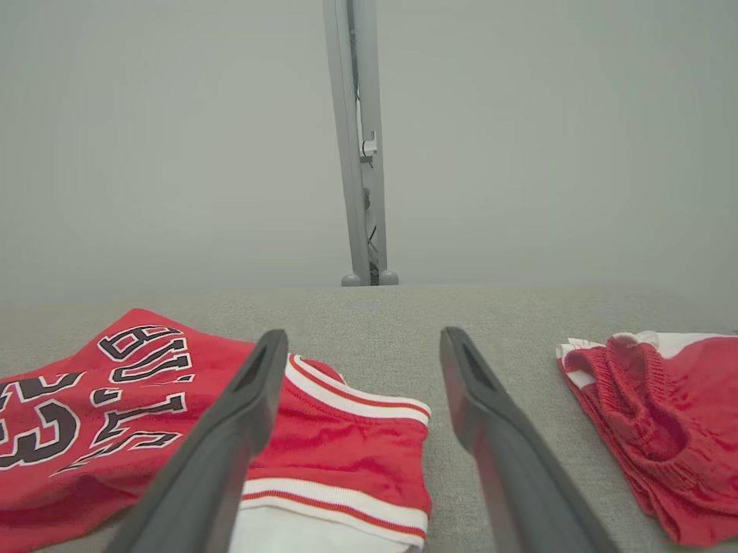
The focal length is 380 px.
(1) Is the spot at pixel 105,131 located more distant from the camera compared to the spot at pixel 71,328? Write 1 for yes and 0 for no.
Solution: 1
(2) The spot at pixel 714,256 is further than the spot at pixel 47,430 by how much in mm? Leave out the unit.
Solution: 492
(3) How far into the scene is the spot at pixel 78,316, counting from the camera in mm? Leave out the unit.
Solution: 444
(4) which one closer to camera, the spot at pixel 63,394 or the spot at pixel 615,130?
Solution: spot at pixel 63,394
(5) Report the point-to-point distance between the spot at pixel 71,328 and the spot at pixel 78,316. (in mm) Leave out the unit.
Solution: 31
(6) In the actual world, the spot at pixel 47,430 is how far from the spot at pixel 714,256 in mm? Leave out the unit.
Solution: 999
